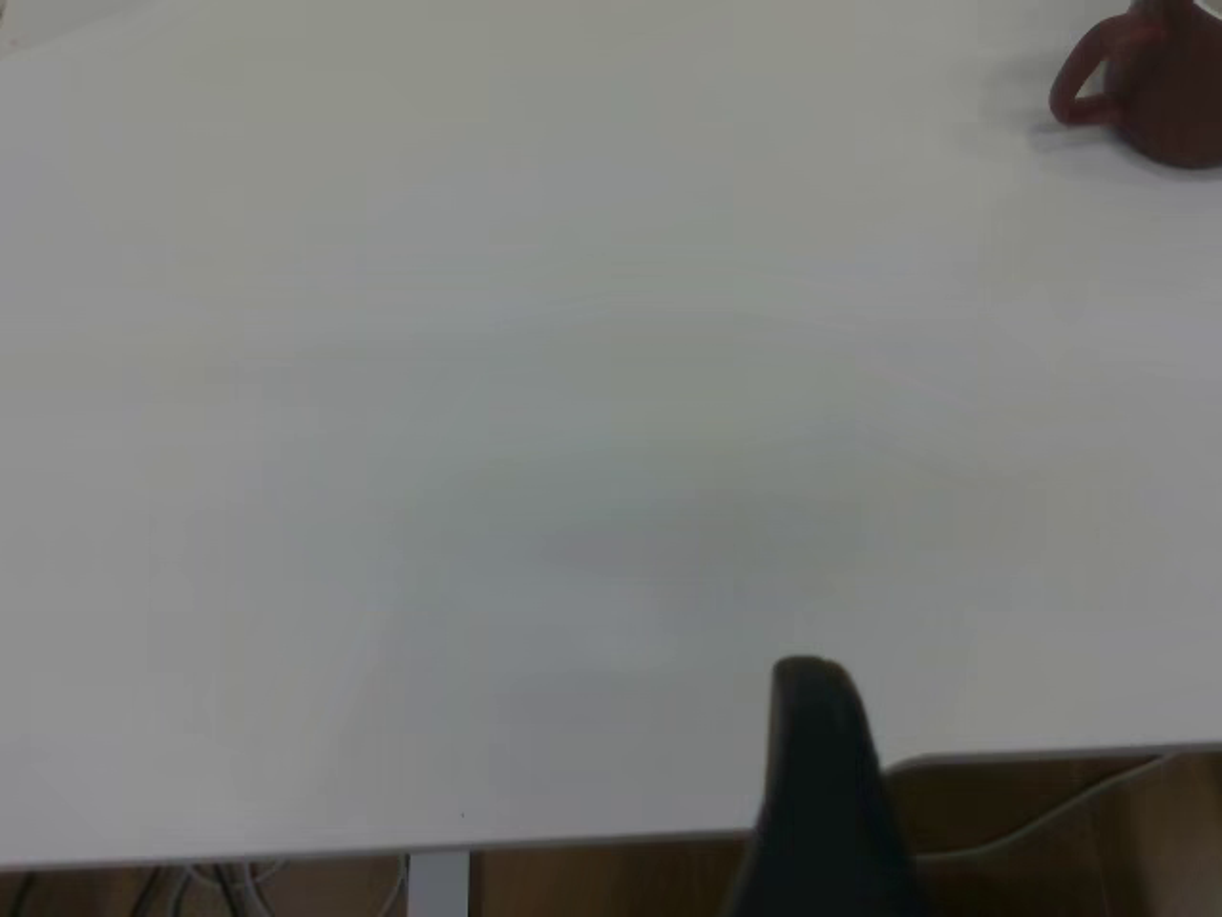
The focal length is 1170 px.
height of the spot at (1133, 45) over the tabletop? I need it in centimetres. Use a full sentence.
Relative to the tabletop, the height of the spot at (1133, 45) is 6.8 centimetres.
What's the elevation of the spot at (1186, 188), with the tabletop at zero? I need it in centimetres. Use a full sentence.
Relative to the tabletop, the height of the spot at (1186, 188) is 0.0 centimetres.
